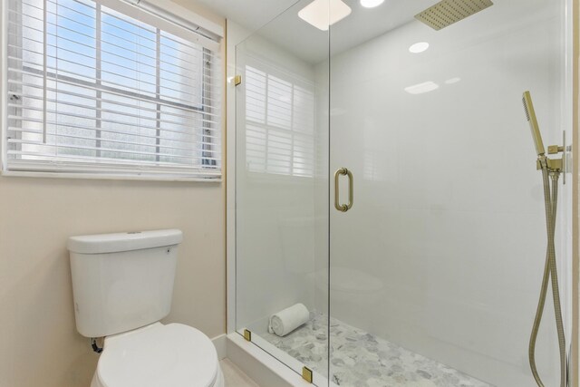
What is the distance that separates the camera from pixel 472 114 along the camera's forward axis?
4.78ft

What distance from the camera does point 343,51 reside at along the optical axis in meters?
1.74

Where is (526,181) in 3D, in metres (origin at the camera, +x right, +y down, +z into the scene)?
(1.03, -0.05, 1.29)

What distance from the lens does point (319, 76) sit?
1807 millimetres

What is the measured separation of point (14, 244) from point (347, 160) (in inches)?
62.6

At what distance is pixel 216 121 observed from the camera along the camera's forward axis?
1.74 m

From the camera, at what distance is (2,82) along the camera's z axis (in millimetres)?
1113

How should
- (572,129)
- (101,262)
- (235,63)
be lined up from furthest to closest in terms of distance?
(235,63) > (101,262) > (572,129)

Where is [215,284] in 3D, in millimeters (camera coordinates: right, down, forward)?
(-443, 537, 1760)

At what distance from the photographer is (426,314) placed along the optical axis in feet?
5.29

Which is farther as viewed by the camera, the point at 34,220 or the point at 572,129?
the point at 34,220

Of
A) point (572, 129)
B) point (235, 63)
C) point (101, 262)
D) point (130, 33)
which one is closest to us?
point (572, 129)

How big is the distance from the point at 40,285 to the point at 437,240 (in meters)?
1.84

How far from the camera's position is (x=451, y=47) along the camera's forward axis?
148cm

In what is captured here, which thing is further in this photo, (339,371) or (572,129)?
(339,371)

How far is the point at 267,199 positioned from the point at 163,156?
640mm

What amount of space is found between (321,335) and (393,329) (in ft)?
1.38

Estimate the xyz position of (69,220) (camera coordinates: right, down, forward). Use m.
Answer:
(-0.94, 0.12, 1.27)

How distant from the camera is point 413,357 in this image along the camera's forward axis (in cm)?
160

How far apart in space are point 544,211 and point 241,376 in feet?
5.38

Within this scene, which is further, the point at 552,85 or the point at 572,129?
the point at 552,85

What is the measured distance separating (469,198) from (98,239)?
5.52 ft

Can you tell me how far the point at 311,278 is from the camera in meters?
1.88
